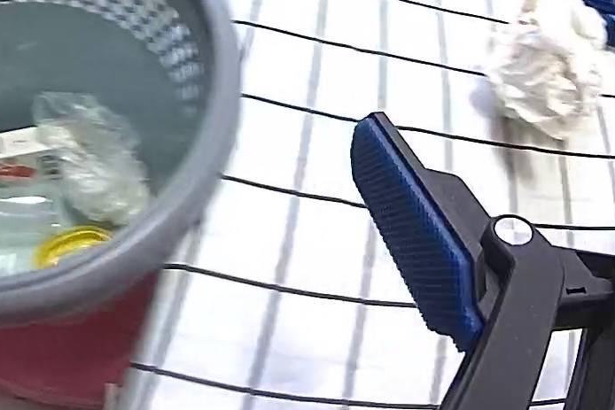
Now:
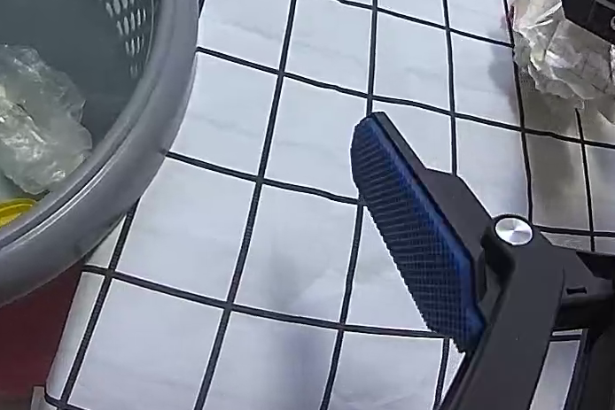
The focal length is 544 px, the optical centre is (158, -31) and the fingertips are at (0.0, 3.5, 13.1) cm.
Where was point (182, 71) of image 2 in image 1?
[232, 113]
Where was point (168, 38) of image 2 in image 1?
[221, 88]
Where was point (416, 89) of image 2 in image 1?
[419, 118]
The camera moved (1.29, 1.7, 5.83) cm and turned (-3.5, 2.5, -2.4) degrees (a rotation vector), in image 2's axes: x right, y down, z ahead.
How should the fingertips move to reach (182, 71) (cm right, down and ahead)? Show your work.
Same point in image 1: (232, 113)
Lens distortion: too large to triangulate
Estimated depth ≈ 18.8 cm
Right of the camera = (x − centre x) × depth / focal length = (182 − 158) × 18.8 / 544 = 0.8 cm
Down from the camera = (y − centre y) × depth / focal length = (71 − (-31)) × 18.8 / 544 = 3.5 cm
From the fingertips = (right, down, depth) − fingertips = (0.8, 3.5, 18.8) − (0.0, 3.5, 13.1) = (0.8, 0.0, 5.7) cm
If I closed now, would that point be between the fingertips? no
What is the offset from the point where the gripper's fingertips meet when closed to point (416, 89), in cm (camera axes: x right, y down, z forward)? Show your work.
Same point in image 1: (419, 118)
Lens distortion: too large to triangulate
Estimated depth ≈ 20.7 cm
Right of the camera ≈ 10.9 cm
Down from the camera ≈ 5.1 cm
From the fingertips = (right, down, depth) − fingertips = (10.9, 5.1, 20.7) − (0.0, 3.5, 13.1) = (10.9, 1.6, 7.6) cm
If I closed now, would that point be between the fingertips? no
